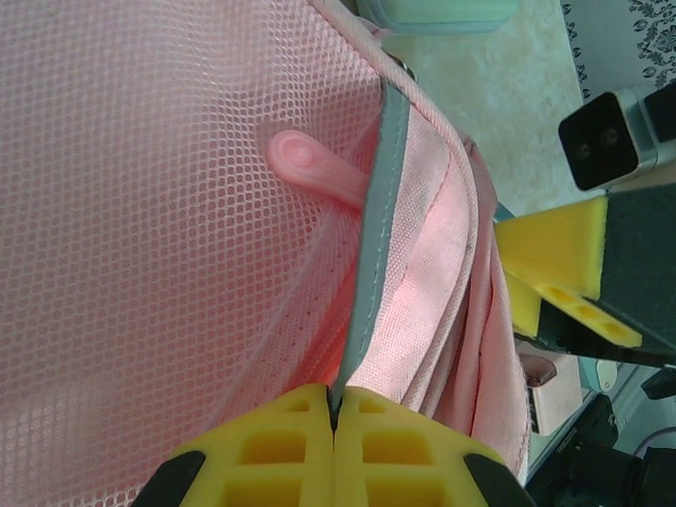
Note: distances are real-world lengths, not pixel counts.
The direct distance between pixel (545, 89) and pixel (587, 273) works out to 0.44 metres.
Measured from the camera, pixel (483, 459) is 0.06 metres away.
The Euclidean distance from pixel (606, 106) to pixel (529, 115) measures 0.29 metres.
